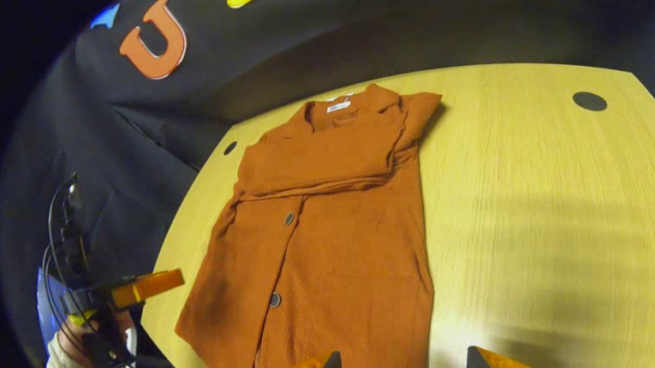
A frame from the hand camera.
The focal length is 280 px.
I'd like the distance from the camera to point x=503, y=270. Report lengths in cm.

19.6 cm.

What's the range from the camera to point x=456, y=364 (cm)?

16.3 cm.

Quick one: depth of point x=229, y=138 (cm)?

89.3 cm.

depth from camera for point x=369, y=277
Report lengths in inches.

10.4 in.

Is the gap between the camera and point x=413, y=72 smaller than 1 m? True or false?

True.

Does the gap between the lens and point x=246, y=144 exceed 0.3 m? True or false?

True.

